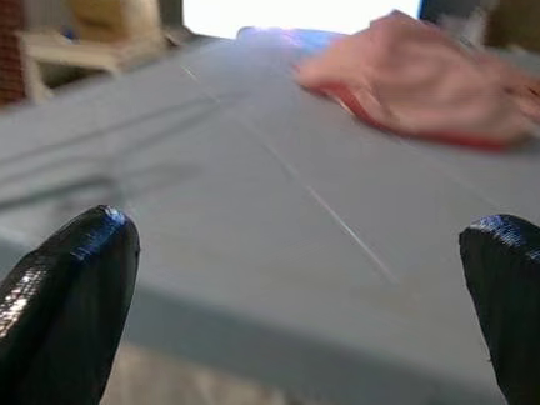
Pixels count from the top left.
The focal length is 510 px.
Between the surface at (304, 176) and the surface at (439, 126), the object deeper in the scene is the surface at (439, 126).
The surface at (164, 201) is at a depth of 272 mm.
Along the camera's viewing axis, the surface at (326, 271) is 229 mm out.
